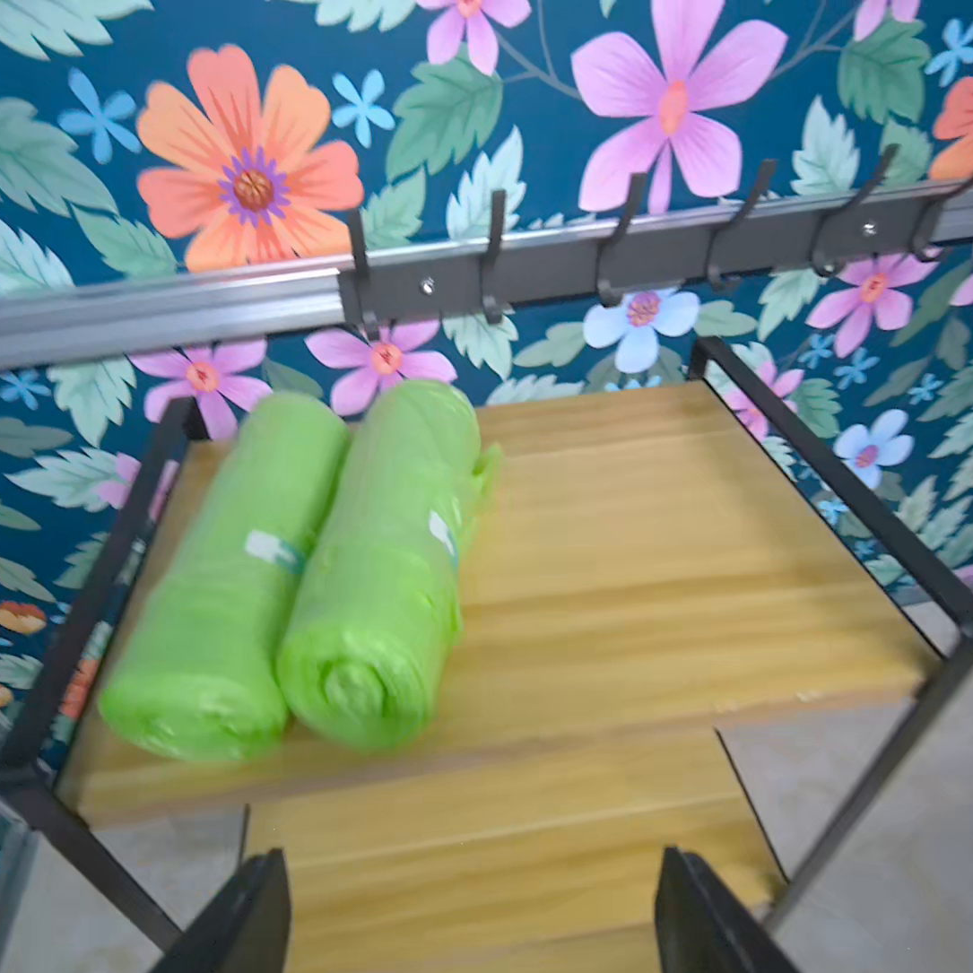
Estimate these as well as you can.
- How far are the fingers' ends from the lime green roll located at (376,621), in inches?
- The lime green roll located at (376,621) is 3.1 in away.
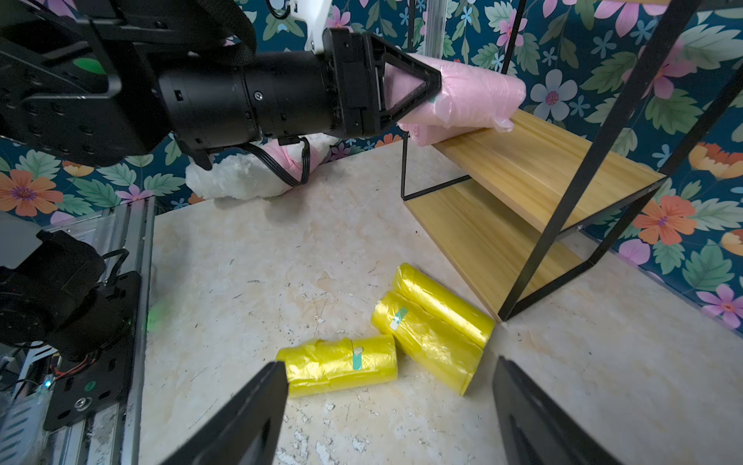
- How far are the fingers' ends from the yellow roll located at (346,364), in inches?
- The yellow roll located at (346,364) is 8.6 in away.
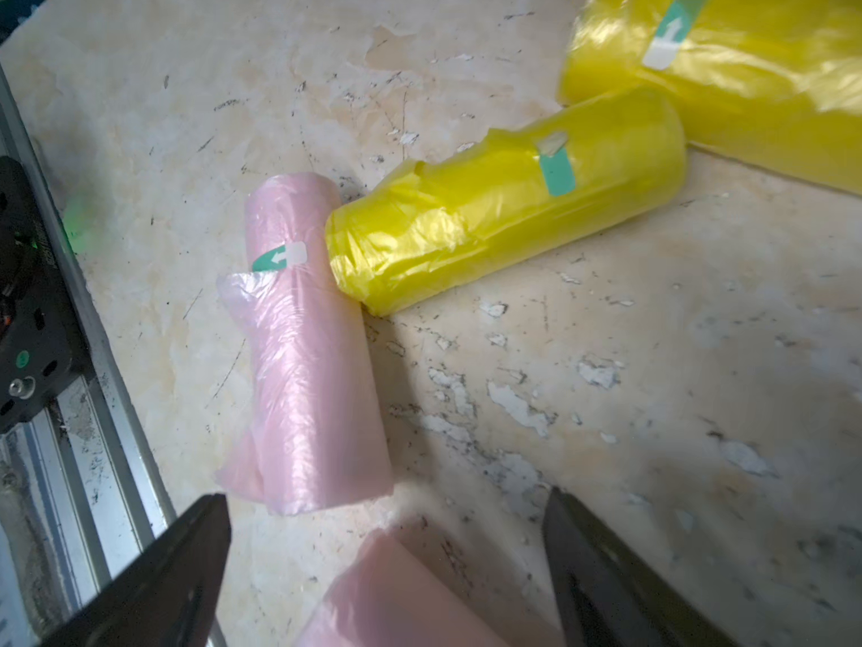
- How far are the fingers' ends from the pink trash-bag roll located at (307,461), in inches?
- The pink trash-bag roll located at (307,461) is 1.8 in away.
